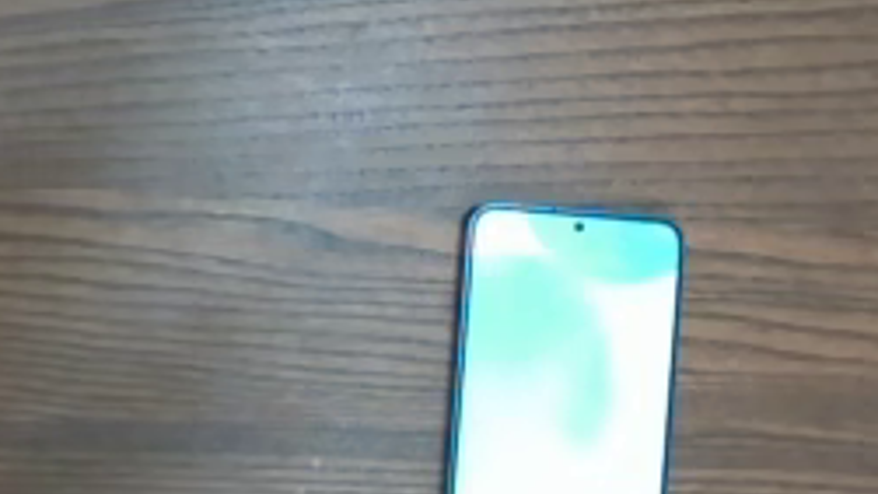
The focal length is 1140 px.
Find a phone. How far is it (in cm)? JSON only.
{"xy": [571, 275], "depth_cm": 37.8}
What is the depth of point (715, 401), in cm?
39.5
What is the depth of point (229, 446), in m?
0.370
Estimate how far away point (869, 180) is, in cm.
40.3
